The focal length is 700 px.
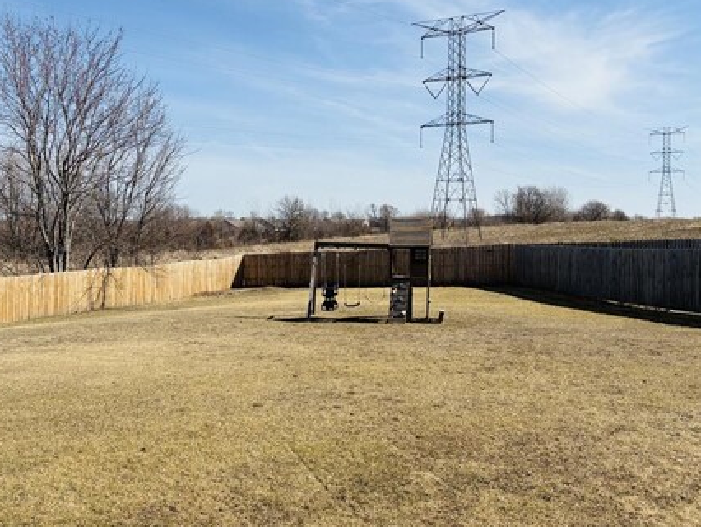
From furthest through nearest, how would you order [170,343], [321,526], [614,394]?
[170,343] → [614,394] → [321,526]

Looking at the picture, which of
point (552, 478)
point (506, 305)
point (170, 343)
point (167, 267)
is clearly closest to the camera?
point (552, 478)

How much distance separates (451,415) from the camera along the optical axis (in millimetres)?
7477

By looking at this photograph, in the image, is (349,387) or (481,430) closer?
(481,430)

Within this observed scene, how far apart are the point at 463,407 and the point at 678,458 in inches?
93.4

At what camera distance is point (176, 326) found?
16.4m

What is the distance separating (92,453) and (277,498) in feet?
6.54

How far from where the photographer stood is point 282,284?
34.4 metres

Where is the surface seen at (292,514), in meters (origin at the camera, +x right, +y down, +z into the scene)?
(-0.40, 1.69, 4.77)

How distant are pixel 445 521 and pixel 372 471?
1066mm

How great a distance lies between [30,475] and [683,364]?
923 cm

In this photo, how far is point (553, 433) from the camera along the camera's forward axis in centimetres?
677

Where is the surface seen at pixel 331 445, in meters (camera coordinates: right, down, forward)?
(-0.17, 1.63, 6.33)

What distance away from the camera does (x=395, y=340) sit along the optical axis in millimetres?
13980

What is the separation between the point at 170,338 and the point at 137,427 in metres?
7.40

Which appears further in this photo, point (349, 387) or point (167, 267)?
point (167, 267)

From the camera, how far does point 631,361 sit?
438 inches

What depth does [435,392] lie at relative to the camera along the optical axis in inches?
342

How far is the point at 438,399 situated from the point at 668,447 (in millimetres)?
2633

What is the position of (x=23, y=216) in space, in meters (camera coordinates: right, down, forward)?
(-13.62, -1.94, 28.55)

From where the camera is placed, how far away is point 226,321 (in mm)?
17398

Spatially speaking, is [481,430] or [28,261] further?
[28,261]
